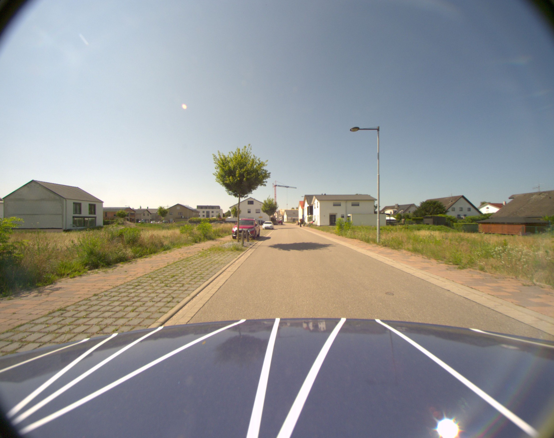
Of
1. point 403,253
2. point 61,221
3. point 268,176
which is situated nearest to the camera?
point 403,253

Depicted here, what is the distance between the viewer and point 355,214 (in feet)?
129

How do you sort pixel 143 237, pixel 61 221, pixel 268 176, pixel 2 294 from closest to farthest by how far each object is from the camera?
pixel 2 294 < pixel 143 237 < pixel 268 176 < pixel 61 221

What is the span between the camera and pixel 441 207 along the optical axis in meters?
56.8

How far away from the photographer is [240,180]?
35.3ft

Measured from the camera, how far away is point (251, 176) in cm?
1069

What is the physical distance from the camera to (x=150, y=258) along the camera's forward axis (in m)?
8.05

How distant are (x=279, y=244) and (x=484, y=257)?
31.6 ft

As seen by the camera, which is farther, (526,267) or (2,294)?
(526,267)

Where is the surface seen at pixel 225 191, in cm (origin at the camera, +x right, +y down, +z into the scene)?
(-310, -172, 1138)

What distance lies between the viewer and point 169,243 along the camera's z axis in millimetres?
10585

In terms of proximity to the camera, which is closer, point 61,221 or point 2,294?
point 2,294

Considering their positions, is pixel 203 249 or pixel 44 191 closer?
pixel 203 249

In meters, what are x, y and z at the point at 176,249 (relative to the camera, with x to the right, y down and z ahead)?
(-5.26, 1.45, 10.10)

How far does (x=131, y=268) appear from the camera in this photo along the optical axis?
639 centimetres

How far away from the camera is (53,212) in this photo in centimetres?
3780

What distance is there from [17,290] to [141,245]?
14.1 ft

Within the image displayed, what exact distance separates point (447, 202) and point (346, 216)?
5023 centimetres

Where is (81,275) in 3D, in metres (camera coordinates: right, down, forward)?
(-5.46, 1.52, 5.42)

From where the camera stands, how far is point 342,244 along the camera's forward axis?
12.2 meters

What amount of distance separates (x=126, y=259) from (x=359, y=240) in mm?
12362

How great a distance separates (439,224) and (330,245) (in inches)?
1569

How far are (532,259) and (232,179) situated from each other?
1138cm
